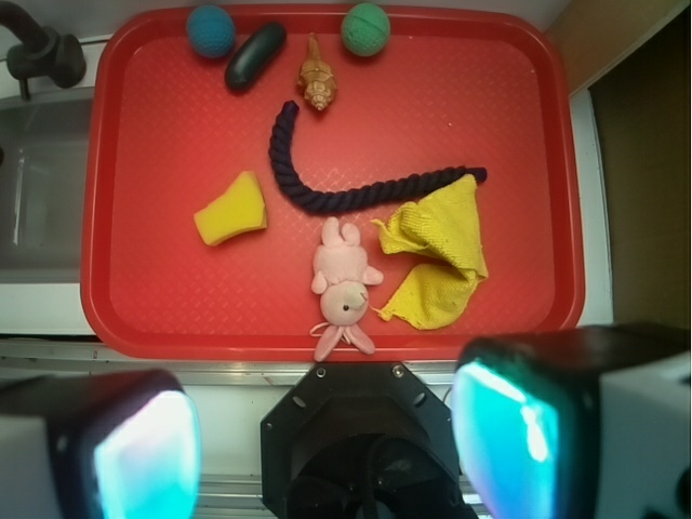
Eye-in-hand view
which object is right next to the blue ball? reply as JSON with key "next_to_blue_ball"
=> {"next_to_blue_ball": "smooth dark oblong object"}
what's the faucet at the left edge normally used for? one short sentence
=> It supplies running water to the sink.
Need depth of the surface at (451, 104) from the camera.
=> approximately 30.5 cm
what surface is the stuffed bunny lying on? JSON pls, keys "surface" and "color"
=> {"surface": "tray", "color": "red"}
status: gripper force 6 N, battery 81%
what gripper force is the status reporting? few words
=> 6 N
